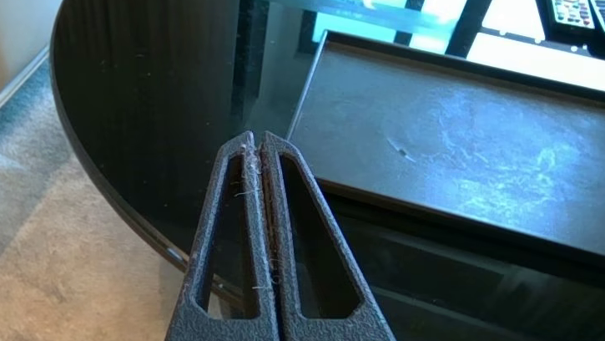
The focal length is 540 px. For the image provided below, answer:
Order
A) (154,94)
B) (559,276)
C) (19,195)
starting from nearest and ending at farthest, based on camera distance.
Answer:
(559,276) < (154,94) < (19,195)

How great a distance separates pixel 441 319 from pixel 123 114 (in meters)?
0.34

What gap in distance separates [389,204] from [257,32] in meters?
0.30

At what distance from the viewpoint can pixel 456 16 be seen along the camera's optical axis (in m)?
0.77

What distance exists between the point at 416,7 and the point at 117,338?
0.65 metres

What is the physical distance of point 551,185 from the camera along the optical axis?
0.55 metres

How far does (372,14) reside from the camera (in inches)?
29.17

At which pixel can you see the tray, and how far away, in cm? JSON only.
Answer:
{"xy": [495, 155], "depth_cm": 57.0}

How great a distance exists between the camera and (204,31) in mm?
655

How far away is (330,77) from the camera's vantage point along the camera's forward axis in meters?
0.62

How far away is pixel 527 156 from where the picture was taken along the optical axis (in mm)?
577

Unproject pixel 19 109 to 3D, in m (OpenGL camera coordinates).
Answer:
(-0.619, 0.135, -1.116)

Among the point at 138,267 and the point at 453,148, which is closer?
the point at 453,148

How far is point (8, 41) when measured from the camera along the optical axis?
92.9cm

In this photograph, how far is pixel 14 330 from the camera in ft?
2.59

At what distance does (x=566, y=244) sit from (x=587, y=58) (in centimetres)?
34.4

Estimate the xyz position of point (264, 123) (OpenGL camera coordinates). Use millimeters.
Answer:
(-41, 46, -554)
